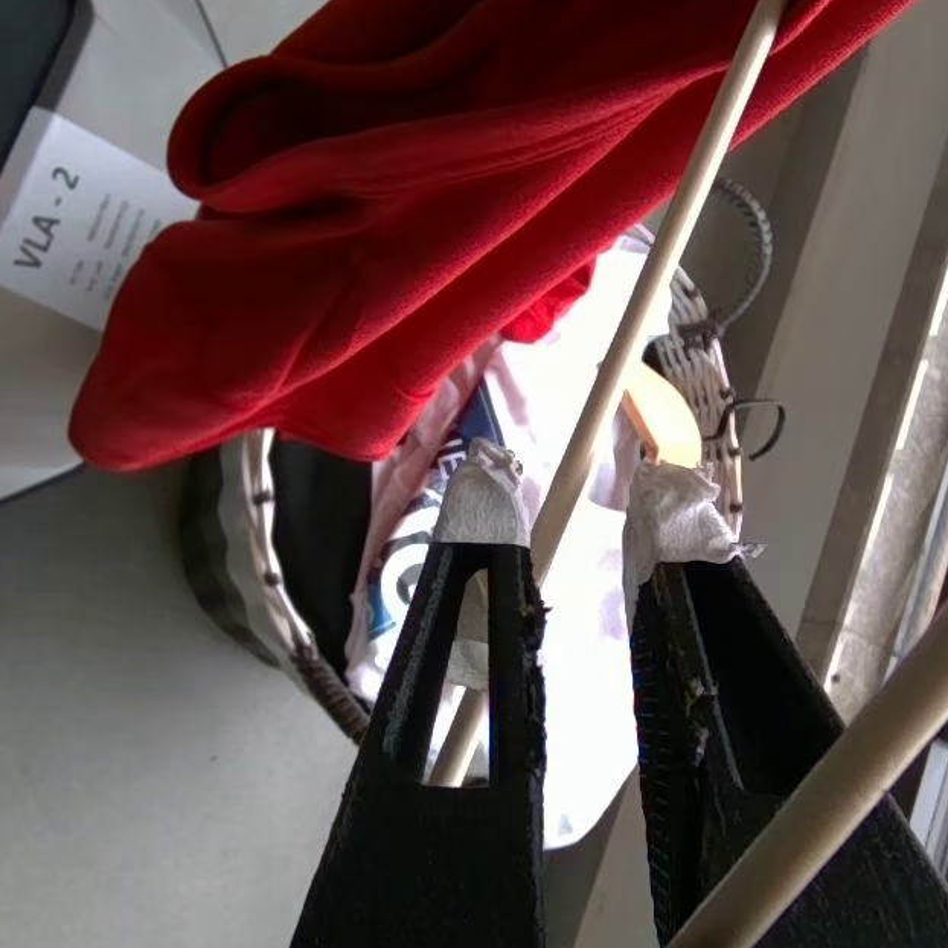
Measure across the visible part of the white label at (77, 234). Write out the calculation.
Physical span ≈ 10.1 cm
Edges: (44, 305), (118, 148)
Span in pixels = √((118 - 44)² + (305 - 148)²) = 174 px
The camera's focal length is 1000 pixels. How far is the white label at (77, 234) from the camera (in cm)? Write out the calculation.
Depth = focal length · physical span / span in pixels = 1000 · 10.1 / 174 = 58.0 cm
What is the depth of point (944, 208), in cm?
97.4
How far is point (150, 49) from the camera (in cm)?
57.3
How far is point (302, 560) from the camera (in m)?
0.555
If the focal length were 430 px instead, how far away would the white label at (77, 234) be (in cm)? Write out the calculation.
Depth = focal length · physical span / span in pixels = 430 · 10.1 / 174 = 25.0 cm
